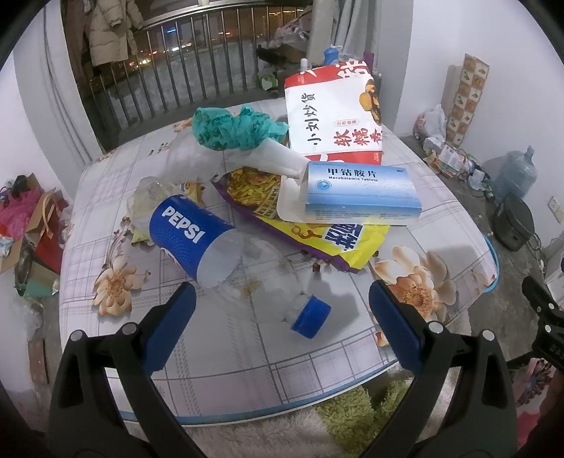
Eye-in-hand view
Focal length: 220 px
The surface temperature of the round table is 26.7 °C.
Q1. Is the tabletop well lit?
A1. Yes, the tabletop is bright and easy to see.

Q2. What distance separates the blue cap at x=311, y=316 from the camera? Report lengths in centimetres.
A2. 14.3 cm from the camera.

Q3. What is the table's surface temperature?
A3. 26.7 °C

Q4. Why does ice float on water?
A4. Ice is less dense than liquid water.

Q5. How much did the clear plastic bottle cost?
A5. Can't tell from the photo

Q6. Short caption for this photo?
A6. Empty bottle and wrappers on a flowered table

